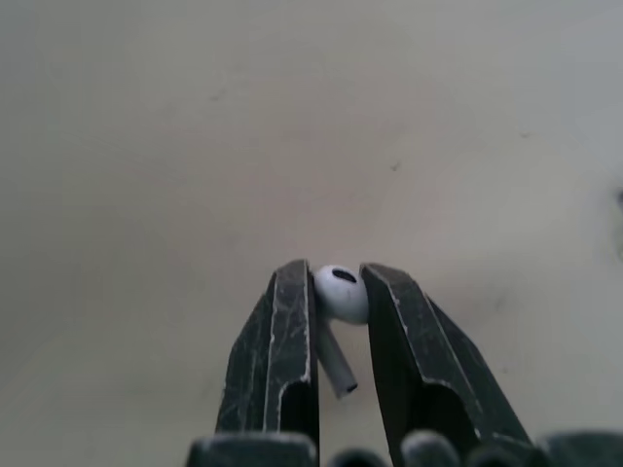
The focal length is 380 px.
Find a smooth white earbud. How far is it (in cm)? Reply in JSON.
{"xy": [341, 287], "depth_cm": 8.8}
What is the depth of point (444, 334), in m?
0.07
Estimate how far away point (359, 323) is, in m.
0.09
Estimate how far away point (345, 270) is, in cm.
9.4
